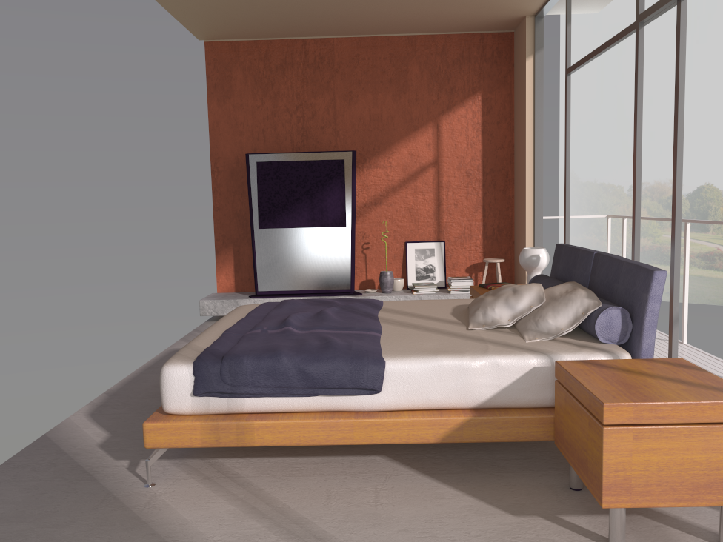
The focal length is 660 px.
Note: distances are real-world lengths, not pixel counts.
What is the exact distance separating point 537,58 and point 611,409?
5332 millimetres

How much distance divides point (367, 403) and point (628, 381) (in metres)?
1.14

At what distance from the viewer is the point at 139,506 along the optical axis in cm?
285

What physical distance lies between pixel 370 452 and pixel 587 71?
75.0 ft

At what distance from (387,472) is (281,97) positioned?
5.36 m

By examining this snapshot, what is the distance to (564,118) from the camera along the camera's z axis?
24.0 m

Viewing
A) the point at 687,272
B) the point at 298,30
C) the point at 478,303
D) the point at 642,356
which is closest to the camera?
the point at 642,356

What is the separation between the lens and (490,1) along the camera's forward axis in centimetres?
628

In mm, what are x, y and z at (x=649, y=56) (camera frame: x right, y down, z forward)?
(9590, -7145, 21901)

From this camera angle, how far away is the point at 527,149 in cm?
693

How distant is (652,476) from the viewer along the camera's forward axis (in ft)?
7.60

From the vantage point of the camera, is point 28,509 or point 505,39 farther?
point 505,39

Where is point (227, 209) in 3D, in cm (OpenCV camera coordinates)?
(-156, -71, 765)

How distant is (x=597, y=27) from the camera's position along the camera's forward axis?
2292 centimetres

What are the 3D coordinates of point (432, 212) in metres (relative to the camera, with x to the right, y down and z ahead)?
(0.83, -0.67, 7.60)

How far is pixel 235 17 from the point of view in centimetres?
658

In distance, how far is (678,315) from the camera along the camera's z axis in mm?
3862

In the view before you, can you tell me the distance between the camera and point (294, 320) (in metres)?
3.75

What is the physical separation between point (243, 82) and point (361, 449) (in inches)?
207

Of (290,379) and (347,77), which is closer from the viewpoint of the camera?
(290,379)

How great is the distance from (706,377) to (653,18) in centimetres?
253

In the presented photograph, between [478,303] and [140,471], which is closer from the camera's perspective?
[140,471]

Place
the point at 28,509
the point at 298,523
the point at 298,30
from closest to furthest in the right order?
the point at 298,523 < the point at 28,509 < the point at 298,30
